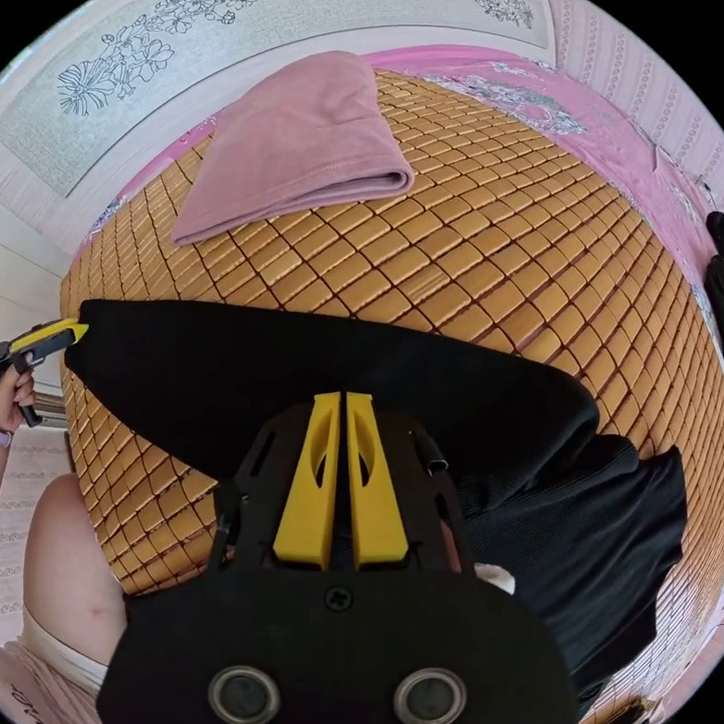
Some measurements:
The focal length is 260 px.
### What's the 3D distance point (406, 248) to point (266, 237)? Round it.
approximately 13 centimetres

### From the camera's point of view, is point (326, 258) more than 40 centimetres away? True or false?
false

### Please determine how far apart point (383, 268) and point (228, 254) are. Round it.
approximately 15 centimetres

